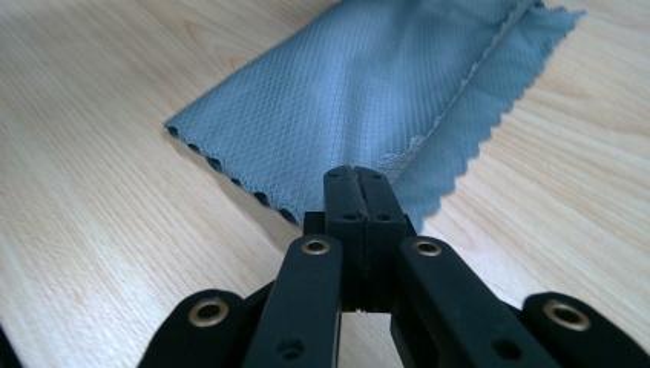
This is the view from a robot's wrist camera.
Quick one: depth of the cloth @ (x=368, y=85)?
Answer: The distance between the lens and the cloth @ (x=368, y=85) is 0.176 m.
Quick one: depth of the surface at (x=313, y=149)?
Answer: The distance between the lens and the surface at (x=313, y=149) is 0.145 m.
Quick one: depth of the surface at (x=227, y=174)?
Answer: The distance between the lens and the surface at (x=227, y=174) is 0.142 m.
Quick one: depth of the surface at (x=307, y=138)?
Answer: The distance between the lens and the surface at (x=307, y=138) is 0.149 m.
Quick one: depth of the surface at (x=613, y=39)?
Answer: The distance between the lens and the surface at (x=613, y=39) is 0.220 m.
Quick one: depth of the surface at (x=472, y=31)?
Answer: The distance between the lens and the surface at (x=472, y=31) is 0.212 m.
